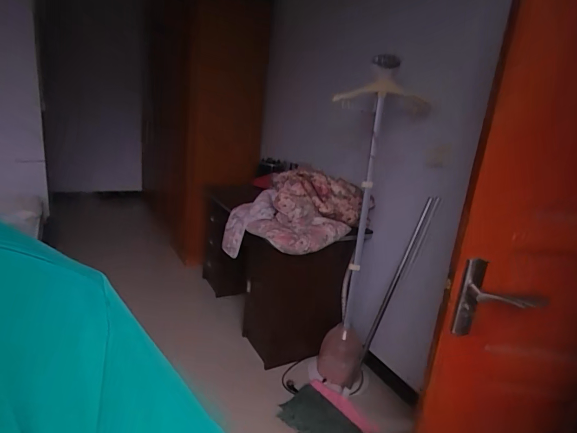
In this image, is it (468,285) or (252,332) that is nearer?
(468,285)

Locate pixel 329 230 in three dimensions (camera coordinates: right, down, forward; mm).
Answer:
(204, 68, 1818)

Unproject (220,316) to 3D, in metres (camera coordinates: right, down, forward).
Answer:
(-0.428, 0.629, 2.307)

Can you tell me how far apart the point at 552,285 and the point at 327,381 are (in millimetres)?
1318

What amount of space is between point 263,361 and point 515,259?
5.158 feet

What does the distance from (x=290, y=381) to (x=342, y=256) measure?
70.8cm

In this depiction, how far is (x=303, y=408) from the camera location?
1.69 m

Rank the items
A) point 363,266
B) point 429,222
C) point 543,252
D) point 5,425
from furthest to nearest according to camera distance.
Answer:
point 363,266
point 429,222
point 543,252
point 5,425

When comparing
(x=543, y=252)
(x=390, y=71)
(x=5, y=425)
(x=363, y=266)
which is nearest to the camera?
(x=5, y=425)

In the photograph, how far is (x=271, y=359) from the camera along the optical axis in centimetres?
205.1

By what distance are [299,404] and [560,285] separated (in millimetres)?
1280

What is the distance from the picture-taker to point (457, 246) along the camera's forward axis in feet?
2.77

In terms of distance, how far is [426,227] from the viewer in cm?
184.8

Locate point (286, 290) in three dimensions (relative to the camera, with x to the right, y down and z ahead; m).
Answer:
(-0.010, 0.446, 2.224)

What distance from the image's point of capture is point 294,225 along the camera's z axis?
1791mm

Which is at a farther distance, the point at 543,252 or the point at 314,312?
the point at 314,312

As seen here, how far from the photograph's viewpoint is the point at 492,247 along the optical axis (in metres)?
0.80

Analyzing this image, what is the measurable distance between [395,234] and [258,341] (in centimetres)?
99.6

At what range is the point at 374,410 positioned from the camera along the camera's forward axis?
1826 millimetres

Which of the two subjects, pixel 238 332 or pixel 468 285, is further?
pixel 238 332

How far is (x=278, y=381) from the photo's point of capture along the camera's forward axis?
189.9 cm

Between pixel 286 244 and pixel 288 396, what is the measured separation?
0.76 metres

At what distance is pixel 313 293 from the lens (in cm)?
215.3
